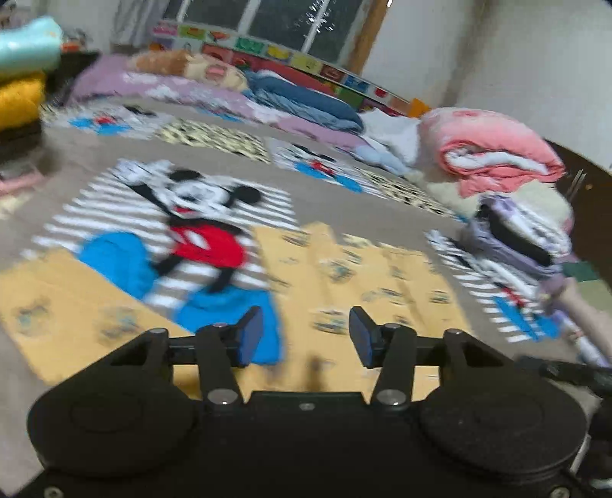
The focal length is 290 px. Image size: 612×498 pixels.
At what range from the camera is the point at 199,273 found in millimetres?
239

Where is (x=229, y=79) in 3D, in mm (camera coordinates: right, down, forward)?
(-343, -732, 1054)

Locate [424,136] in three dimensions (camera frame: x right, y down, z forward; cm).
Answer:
(53.1, -50.6, 115.4)

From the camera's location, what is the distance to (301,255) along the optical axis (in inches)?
12.54

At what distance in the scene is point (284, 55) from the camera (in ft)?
4.374

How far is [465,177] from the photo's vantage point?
91.8 cm

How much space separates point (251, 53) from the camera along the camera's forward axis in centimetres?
128.8

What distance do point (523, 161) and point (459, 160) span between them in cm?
28.5

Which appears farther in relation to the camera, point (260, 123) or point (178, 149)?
point (260, 123)

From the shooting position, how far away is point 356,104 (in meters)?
1.589

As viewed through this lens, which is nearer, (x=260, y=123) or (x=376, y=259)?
(x=376, y=259)

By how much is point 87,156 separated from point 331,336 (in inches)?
18.15

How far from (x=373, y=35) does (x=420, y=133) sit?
0.787m

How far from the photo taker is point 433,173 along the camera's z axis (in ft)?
3.402

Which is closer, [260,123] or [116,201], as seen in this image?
[116,201]

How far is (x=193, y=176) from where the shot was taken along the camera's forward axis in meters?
0.420

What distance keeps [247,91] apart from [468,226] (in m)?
1.006
